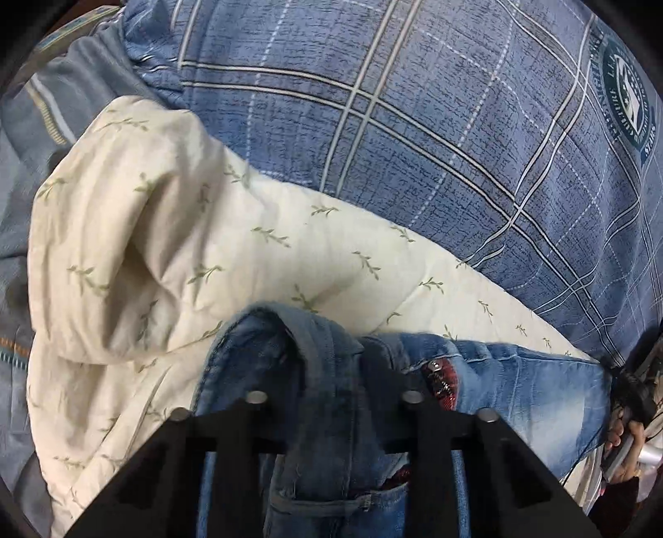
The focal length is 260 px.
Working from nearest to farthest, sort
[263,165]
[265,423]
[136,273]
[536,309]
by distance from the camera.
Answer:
[265,423] < [136,273] < [263,165] < [536,309]

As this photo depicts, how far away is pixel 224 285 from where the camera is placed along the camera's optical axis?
13.4 cm

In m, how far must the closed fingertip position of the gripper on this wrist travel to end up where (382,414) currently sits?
0.060

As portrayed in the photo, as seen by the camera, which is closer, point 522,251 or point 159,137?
point 159,137

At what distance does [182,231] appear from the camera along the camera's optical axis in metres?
0.114

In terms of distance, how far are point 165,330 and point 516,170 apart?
25.9 cm

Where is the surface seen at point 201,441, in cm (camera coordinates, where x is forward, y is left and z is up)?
(5.9, 3.9, -4.8)

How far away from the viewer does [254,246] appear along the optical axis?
149 mm

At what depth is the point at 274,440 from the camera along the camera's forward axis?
6.5cm

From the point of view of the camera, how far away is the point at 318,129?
0.152 meters

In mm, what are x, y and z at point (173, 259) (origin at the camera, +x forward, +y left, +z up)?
(114, 81, 13)

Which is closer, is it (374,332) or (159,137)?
(159,137)

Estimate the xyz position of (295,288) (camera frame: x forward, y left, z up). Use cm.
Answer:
(15.1, 2.1, -0.2)

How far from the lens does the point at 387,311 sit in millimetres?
174

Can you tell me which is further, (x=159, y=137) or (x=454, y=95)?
(x=454, y=95)

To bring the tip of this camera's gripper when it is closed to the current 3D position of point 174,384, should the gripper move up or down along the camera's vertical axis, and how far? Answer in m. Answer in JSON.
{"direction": "down", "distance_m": 0.022}

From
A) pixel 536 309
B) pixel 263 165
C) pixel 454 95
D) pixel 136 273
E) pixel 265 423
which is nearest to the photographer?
pixel 265 423

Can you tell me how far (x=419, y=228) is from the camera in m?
0.197

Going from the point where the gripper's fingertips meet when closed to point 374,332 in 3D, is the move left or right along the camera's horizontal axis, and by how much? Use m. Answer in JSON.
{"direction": "right", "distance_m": 0.030}

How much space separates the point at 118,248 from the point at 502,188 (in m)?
0.240

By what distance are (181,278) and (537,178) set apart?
10.15 inches

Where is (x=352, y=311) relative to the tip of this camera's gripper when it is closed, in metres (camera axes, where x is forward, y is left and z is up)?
(0.033, -0.015, 0.017)

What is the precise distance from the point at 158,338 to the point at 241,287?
0.187ft

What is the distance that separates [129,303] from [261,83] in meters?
0.161

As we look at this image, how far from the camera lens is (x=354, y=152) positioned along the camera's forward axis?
162 mm

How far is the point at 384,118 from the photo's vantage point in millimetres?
141

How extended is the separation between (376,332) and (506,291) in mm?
166
